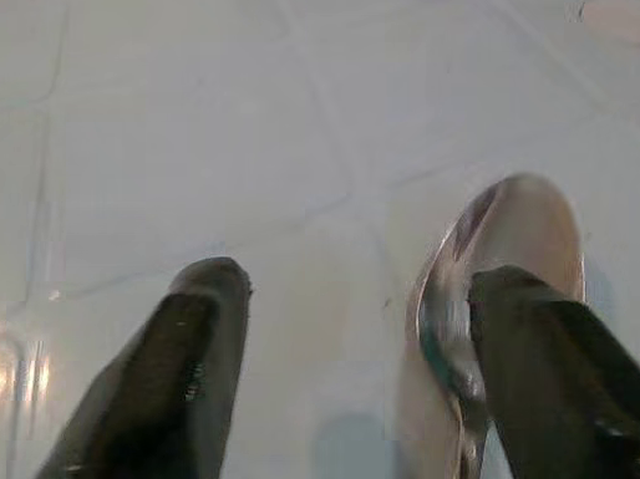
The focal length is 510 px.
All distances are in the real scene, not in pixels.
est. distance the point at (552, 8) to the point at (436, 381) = 9 in
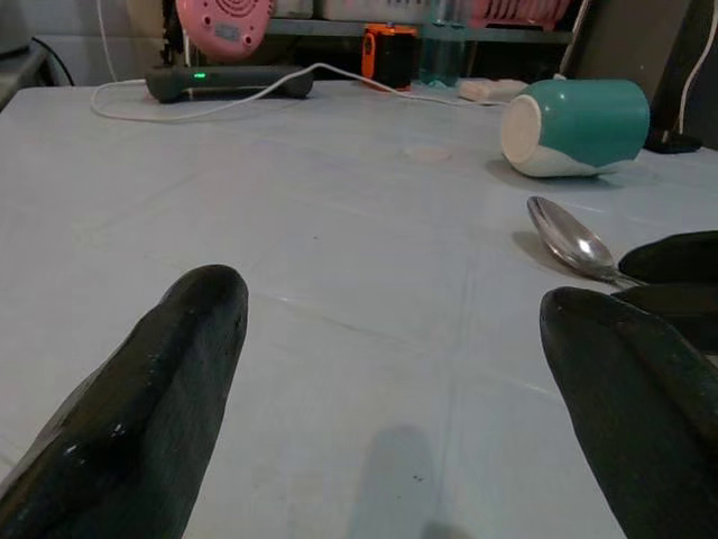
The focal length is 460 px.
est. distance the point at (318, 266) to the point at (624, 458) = 8 in
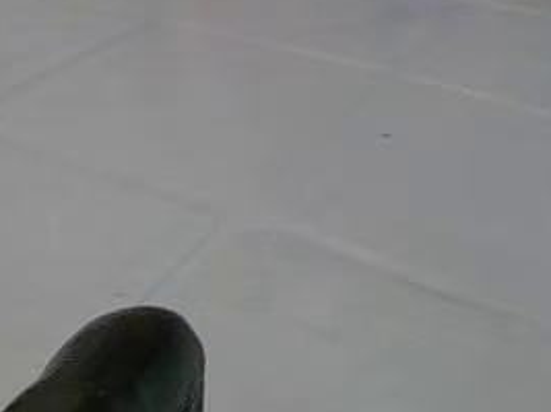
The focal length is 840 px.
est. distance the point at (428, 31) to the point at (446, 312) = 8 in
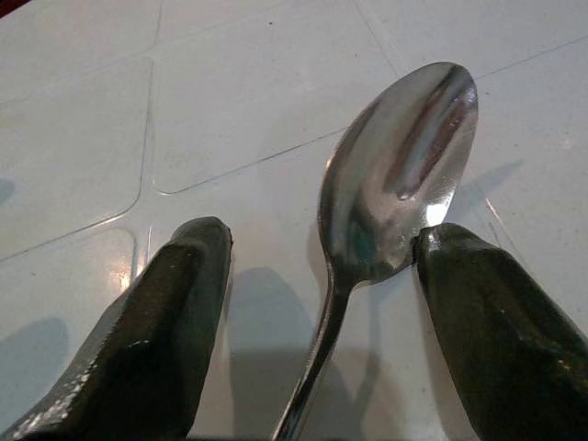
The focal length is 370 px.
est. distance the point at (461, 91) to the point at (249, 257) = 3 in
